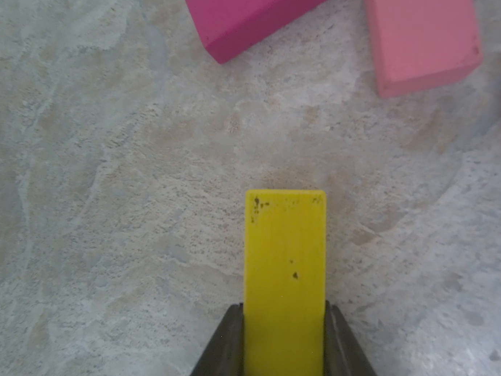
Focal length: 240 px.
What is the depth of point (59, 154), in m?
0.119
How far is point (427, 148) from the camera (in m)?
0.084
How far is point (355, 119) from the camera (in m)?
0.090
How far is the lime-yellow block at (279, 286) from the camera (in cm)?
7.8
